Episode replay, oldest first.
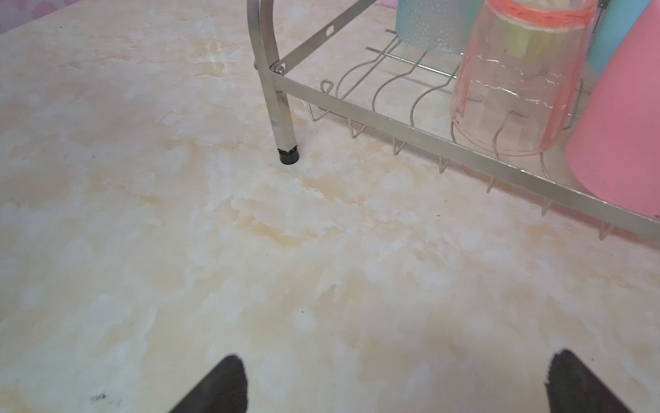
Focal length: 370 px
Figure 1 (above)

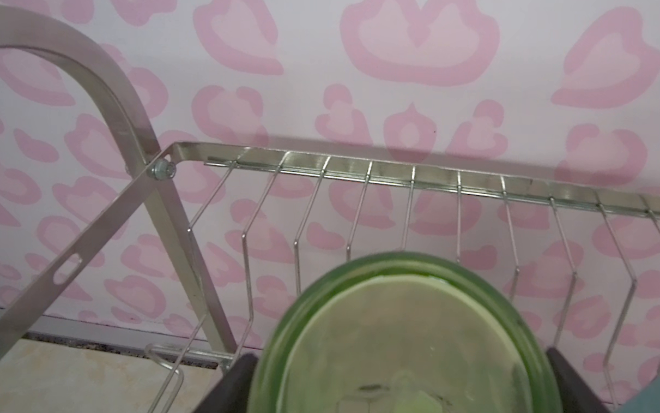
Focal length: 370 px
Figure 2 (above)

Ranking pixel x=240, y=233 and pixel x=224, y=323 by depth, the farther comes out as pixel x=240, y=233.
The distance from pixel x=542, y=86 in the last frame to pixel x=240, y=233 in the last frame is 11.7 in.
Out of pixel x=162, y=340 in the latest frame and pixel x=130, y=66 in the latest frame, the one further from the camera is pixel x=162, y=340 in the latest frame.
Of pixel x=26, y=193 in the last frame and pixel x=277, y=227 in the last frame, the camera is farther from pixel x=26, y=193 in the last frame.
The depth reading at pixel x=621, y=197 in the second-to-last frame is 7.6 in.
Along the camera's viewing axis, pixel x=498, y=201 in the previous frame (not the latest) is 10.8 in out.
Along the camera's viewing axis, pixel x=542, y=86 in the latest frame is 8.6 in out.
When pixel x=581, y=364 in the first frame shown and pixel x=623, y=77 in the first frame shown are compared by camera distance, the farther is pixel x=623, y=77 in the first frame shown.
